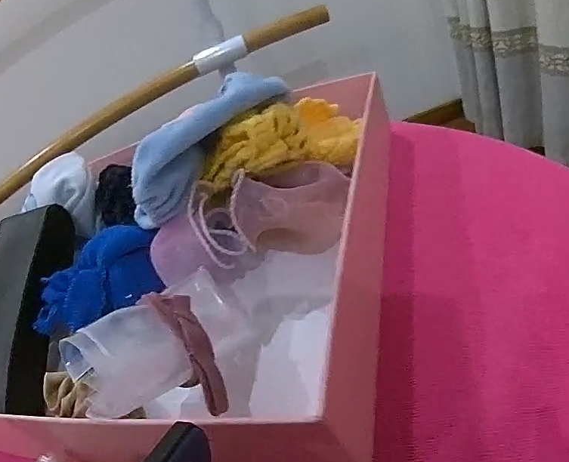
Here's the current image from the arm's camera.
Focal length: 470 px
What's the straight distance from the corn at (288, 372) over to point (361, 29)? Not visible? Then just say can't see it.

can't see it

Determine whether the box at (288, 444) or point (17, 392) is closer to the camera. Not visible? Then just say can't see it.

the box at (288, 444)

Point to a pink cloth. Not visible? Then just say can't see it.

(560, 338)

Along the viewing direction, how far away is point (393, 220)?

approx. 9.5 inches

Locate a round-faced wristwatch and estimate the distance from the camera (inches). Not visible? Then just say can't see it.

can't see it

